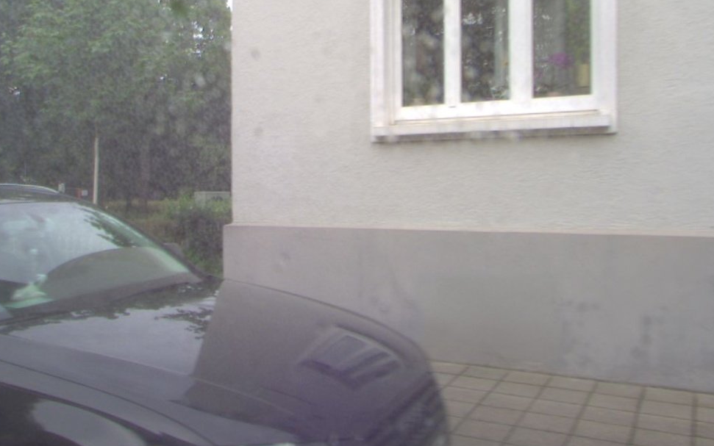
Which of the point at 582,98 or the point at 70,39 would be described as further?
the point at 70,39

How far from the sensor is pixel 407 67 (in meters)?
6.46

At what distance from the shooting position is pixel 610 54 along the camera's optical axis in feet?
17.6

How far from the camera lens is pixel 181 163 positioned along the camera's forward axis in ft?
140

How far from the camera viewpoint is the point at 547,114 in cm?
579

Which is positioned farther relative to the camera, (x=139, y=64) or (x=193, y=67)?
(x=193, y=67)

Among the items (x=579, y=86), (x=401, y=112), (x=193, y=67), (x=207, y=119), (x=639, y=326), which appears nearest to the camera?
(x=639, y=326)

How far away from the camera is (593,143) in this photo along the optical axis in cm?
546

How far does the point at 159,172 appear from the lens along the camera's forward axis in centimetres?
4168

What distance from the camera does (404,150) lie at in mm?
5981

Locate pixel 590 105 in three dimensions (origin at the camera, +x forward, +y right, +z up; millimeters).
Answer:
(5634, 1710, 850)

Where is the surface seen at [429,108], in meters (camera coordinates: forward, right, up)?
(6.16, 0.59, 0.93)

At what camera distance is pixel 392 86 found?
6194mm

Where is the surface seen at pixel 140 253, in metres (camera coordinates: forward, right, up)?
(3.71, -1.14, -0.16)

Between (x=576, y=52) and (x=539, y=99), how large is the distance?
0.46 m

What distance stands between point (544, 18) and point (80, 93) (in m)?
10.8

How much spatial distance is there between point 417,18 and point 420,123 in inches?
39.2

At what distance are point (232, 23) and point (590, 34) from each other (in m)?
3.05

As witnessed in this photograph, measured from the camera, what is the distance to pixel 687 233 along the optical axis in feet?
17.2

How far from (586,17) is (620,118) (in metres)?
0.94

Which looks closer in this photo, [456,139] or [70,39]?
[456,139]

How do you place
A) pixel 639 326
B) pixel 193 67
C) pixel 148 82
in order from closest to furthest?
pixel 639 326
pixel 148 82
pixel 193 67

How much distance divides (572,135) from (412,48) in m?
1.72
